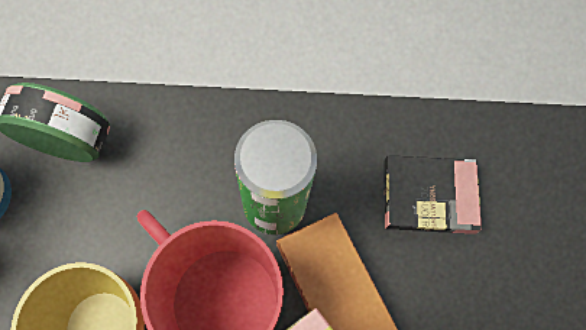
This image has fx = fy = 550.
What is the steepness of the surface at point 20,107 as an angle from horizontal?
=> 11 degrees
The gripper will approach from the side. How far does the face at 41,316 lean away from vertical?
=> 9 degrees
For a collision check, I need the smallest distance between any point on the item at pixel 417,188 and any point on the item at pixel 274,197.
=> 6.8 centimeters
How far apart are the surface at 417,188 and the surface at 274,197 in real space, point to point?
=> 17.0 centimeters
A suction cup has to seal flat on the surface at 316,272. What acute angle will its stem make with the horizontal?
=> 90 degrees
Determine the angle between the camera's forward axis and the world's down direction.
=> 18 degrees
